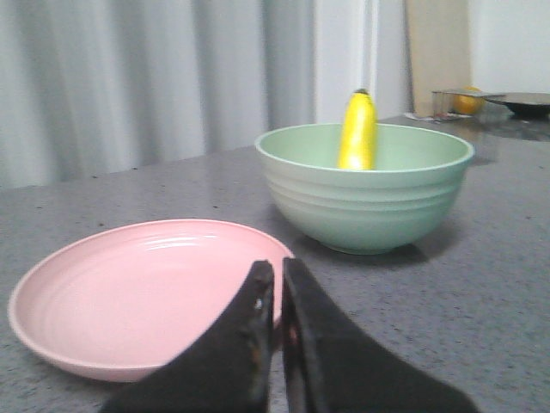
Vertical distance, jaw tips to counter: 121 mm.
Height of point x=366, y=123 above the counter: 100 mm.
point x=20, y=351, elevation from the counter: 0 mm.
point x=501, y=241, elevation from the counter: 0 mm.
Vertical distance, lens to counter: 191 mm.
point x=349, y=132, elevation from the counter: 93 mm.
